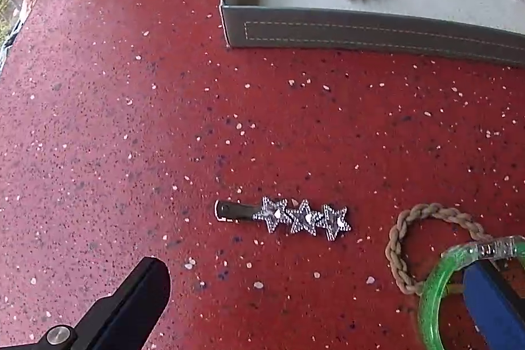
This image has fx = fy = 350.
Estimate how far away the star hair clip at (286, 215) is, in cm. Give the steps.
Actual span ~ 6.4 cm
Edge pixels: (214, 206), (350, 224)
Apparent span = sqrt((350 - 214)**2 + (224 - 206)**2) = 137 px
Depth = focal length * actual span / apparent span = 350 * 6.4 / 137 = 16.4 cm
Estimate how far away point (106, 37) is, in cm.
20.2
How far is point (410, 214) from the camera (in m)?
0.16
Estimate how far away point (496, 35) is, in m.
0.18
